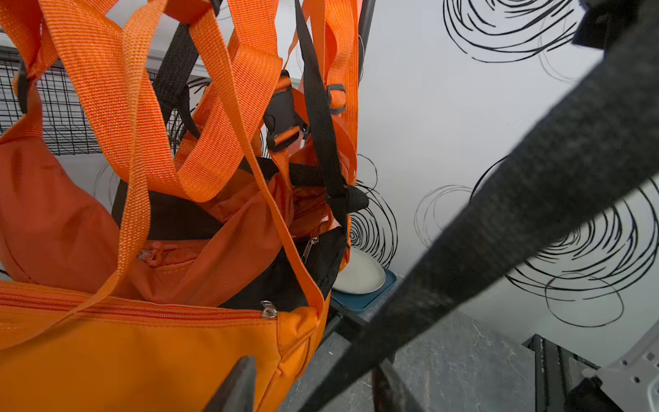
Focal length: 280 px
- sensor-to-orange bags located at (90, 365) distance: 15.7 centimeters
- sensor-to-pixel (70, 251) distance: 19.7 centimeters
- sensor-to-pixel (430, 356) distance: 55.7 centimeters
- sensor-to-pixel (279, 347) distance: 18.3 centimeters
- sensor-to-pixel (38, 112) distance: 17.7 centimeters
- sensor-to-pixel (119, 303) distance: 17.2 centimeters
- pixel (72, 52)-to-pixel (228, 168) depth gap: 8.3 centimeters
